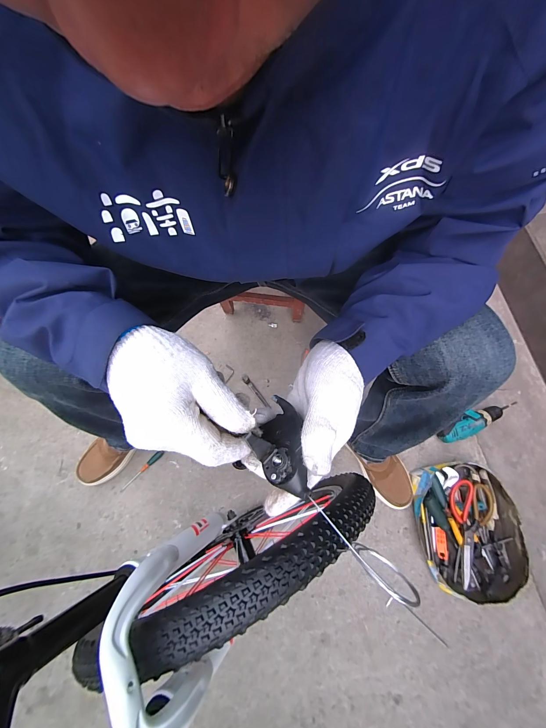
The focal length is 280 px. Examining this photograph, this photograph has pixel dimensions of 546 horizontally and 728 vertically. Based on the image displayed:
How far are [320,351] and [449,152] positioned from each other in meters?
0.178

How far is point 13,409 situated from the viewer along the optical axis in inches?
31.74

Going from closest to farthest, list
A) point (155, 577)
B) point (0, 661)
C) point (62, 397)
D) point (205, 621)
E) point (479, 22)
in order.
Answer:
point (479, 22) → point (0, 661) → point (205, 621) → point (155, 577) → point (62, 397)

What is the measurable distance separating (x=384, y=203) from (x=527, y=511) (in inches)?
36.44

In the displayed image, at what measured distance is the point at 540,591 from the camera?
2.243 feet

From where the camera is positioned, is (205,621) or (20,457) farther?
(20,457)

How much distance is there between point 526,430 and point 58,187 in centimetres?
111.3

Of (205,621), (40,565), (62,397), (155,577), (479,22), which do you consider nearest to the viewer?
(479,22)

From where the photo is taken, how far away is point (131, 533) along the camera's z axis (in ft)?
2.421

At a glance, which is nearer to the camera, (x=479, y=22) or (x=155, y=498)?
(x=479, y=22)

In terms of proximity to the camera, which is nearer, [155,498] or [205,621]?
[205,621]

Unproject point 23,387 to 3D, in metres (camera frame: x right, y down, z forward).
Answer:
(-0.303, 0.028, 0.343)

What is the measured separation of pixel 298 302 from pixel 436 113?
1.850 ft

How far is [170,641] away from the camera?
0.273 metres

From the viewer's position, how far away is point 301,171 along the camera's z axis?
20.5 centimetres

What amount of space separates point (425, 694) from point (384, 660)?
10.8 centimetres

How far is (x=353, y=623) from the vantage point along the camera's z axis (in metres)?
0.680

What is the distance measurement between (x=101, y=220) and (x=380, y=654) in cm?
97.8

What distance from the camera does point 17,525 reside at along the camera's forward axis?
752 mm

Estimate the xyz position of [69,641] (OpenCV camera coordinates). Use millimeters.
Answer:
(-180, 244, 249)

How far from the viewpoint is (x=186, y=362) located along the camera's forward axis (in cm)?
22.8

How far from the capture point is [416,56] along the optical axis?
16.9cm

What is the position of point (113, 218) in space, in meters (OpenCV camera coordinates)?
(-0.128, -0.117, 0.228)
